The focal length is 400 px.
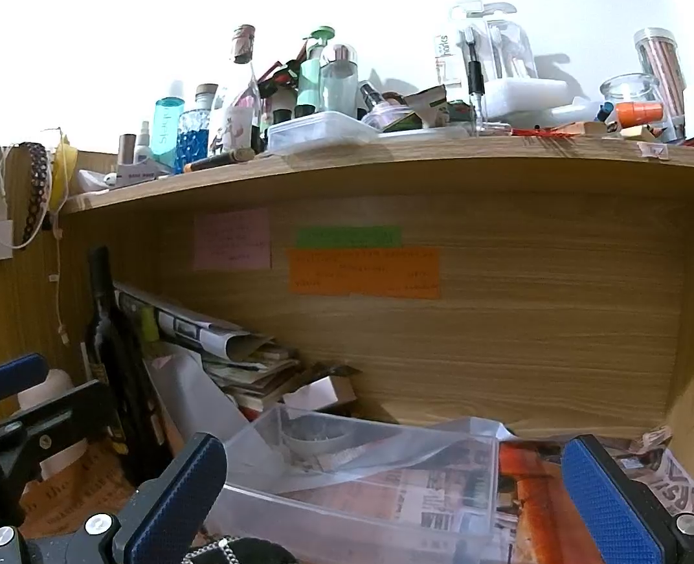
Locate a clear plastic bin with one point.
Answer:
(365,501)

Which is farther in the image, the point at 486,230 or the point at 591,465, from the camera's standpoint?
the point at 486,230

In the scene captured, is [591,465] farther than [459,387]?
No

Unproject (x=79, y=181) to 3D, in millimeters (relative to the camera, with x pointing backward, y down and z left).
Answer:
(-422, -138, 348)

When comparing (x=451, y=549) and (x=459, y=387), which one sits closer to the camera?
(x=451, y=549)

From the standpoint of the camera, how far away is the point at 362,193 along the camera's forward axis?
484 millimetres

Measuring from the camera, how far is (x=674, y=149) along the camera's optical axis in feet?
0.628

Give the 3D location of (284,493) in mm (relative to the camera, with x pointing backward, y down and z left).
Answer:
(-388, 226, 74)

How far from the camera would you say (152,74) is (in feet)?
2.113

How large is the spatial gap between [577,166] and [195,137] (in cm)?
35.9

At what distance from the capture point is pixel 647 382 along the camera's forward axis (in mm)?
387

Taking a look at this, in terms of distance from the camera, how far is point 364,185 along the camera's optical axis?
399mm

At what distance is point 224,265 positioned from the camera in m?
0.594

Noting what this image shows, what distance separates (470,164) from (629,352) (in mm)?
330

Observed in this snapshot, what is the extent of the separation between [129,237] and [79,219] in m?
0.109

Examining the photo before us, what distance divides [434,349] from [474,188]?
209mm

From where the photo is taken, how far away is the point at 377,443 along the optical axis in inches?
17.09

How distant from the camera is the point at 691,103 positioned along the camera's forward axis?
23.9cm
